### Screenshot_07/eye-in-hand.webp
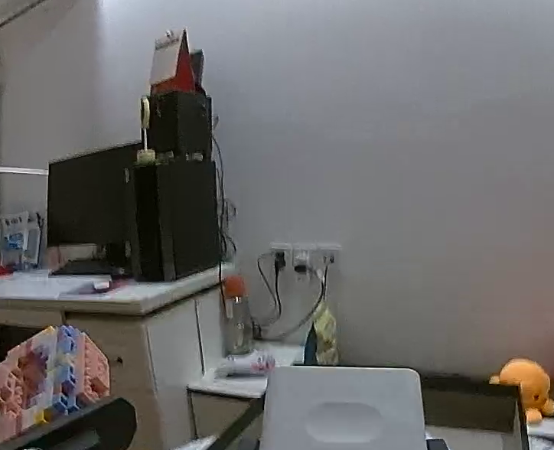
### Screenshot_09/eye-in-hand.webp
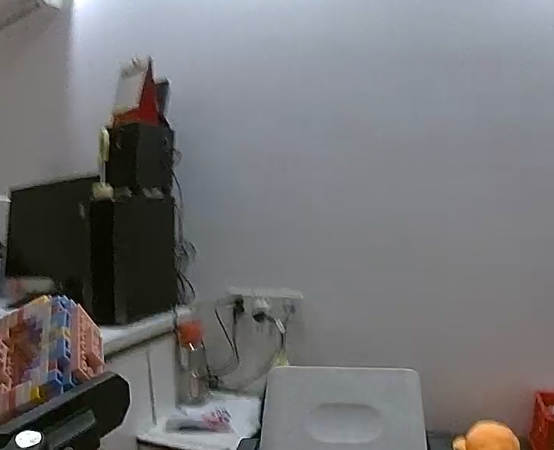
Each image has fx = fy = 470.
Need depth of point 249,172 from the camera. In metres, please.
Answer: 1.46 m.
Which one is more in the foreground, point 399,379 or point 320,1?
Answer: Point 399,379.
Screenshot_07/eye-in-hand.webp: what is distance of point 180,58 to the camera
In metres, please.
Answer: 1.40 m.
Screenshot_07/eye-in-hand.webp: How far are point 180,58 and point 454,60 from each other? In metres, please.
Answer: 0.82 m.
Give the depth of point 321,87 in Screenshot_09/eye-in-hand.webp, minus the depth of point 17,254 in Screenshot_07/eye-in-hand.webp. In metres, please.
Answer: -0.64 m.
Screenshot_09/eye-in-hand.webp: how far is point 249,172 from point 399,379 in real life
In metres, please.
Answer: 1.38 m.
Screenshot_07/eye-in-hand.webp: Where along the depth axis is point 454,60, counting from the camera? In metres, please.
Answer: 1.30 m.
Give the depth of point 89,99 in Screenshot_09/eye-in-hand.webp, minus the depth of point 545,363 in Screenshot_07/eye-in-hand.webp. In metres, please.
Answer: 0.49 m.
